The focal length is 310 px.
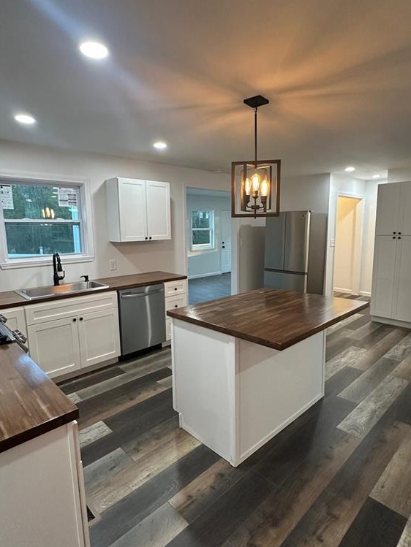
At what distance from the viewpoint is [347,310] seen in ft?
7.04

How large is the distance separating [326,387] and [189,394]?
145cm

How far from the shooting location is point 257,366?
2032 millimetres

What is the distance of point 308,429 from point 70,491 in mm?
1798

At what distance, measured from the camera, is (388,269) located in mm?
4546

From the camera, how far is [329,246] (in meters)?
5.46

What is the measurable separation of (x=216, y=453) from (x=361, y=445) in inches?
40.2

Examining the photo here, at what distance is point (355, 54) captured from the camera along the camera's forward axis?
1.57m

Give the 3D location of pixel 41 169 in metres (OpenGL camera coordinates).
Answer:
(-1.74, 1.10, -3.27)

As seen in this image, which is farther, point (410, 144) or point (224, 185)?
point (224, 185)

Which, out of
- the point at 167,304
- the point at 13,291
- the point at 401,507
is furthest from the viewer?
the point at 167,304

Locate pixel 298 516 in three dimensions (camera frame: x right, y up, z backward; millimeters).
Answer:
(494, -1289, -1641)

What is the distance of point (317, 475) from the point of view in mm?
1907

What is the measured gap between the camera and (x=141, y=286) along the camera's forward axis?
351cm

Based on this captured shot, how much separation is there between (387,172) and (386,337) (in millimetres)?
2679

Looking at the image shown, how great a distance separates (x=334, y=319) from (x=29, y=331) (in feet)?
8.32

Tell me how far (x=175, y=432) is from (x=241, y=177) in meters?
1.93

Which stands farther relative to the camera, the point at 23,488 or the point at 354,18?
the point at 354,18

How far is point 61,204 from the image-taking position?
354 centimetres

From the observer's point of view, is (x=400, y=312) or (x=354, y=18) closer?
(x=354, y=18)

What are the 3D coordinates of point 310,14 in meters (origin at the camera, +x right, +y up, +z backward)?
(0.44, 1.08, -1.27)

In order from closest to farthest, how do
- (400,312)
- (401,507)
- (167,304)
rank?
(401,507) < (167,304) < (400,312)

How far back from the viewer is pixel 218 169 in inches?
188
